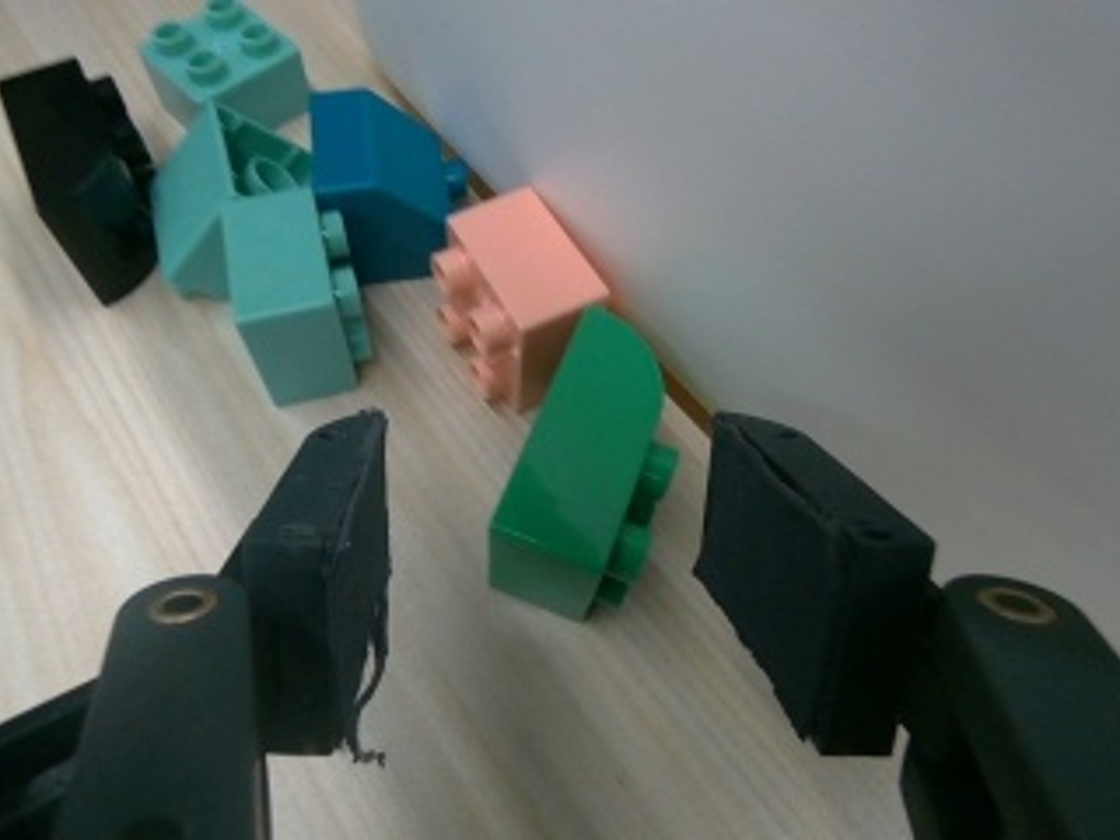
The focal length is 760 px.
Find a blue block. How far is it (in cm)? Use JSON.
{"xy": [386, 183], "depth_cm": 16.1}
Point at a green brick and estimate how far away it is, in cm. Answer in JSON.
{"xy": [593, 470], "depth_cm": 12.5}
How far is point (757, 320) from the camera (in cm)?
12.1
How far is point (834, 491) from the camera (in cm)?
7.7
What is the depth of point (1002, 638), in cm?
6.2
